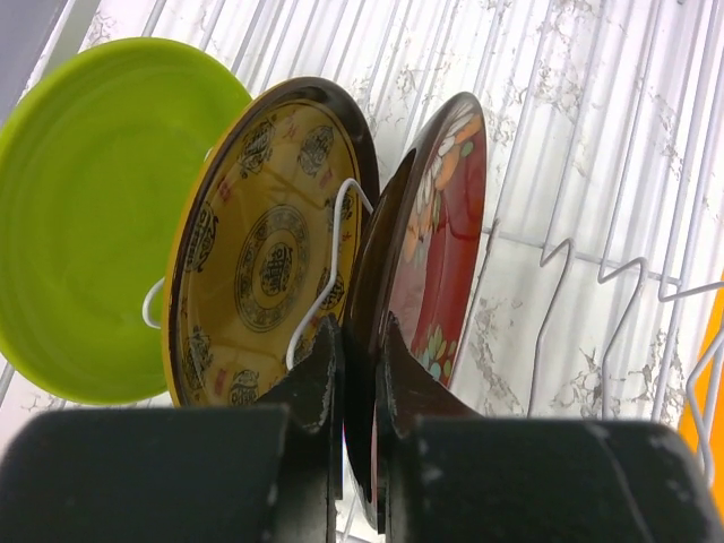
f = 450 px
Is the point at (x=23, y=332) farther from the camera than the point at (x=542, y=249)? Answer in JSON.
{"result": false}
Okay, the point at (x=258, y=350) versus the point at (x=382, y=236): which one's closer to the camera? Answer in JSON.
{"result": "point at (x=382, y=236)"}
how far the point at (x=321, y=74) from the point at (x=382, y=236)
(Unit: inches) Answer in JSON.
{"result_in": 8.2}
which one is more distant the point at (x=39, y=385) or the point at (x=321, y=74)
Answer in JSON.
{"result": "point at (x=321, y=74)"}
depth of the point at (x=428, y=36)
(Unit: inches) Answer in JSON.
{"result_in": 11.2}
